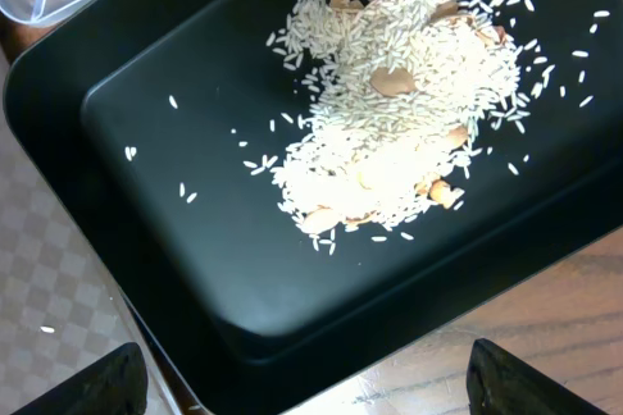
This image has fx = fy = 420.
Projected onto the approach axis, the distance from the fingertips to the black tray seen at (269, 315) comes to 0.108 meters.
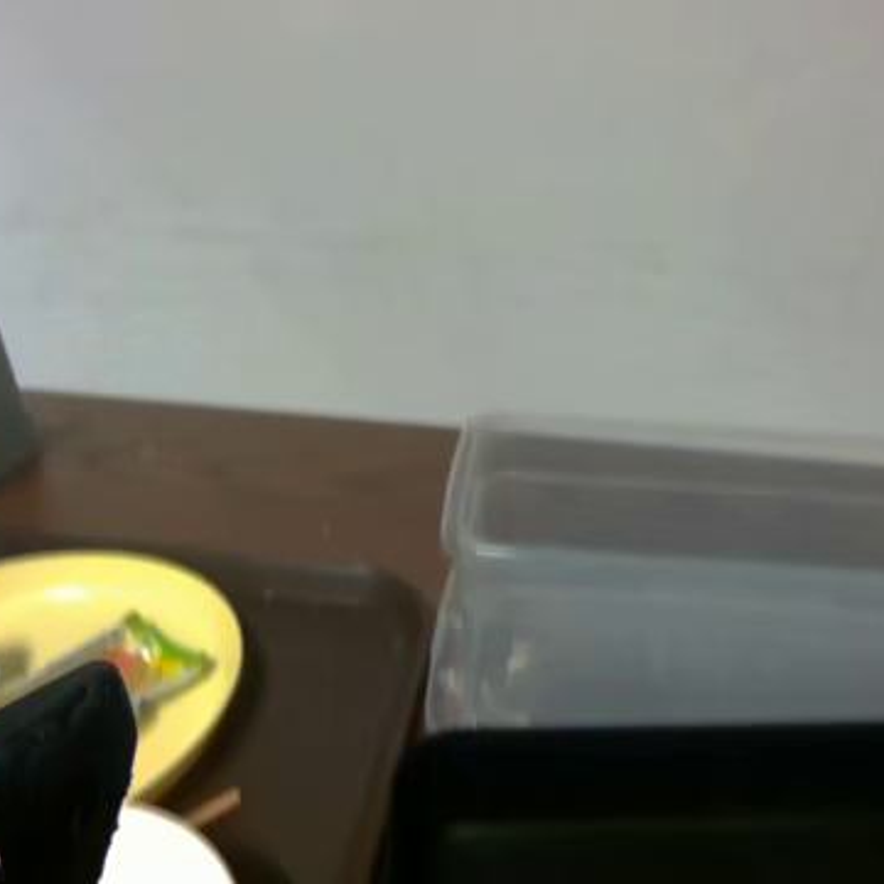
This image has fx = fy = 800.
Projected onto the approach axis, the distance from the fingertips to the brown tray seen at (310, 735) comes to 0.182 meters.
